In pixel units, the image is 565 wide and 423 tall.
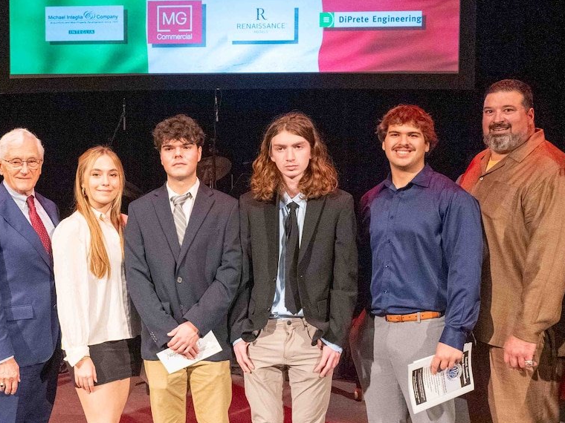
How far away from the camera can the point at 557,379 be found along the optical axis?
107 inches

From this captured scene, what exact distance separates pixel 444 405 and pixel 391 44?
2925mm

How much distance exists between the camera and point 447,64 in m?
4.92

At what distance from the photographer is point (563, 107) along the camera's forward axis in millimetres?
5394

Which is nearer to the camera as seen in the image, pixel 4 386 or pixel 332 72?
pixel 4 386

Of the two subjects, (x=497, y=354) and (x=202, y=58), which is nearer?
(x=497, y=354)

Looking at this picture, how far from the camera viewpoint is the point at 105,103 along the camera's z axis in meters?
5.86

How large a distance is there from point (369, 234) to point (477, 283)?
42cm

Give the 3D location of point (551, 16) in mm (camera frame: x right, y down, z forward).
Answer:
(1900, -1378, 5389)

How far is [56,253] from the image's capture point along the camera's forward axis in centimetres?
256

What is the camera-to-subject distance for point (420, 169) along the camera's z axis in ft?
8.65

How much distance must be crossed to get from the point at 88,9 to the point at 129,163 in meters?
1.32

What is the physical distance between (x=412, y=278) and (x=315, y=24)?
109 inches

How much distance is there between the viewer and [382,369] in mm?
2668

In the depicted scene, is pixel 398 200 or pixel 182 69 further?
pixel 182 69

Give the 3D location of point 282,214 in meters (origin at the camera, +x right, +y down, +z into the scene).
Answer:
(0.00, 0.01, 2.64)

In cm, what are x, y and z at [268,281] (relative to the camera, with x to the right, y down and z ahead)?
(-5, 25, 260)

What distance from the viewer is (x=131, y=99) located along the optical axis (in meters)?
5.82

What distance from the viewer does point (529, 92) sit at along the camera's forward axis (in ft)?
9.29

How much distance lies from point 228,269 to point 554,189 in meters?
1.16

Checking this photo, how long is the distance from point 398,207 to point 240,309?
67cm
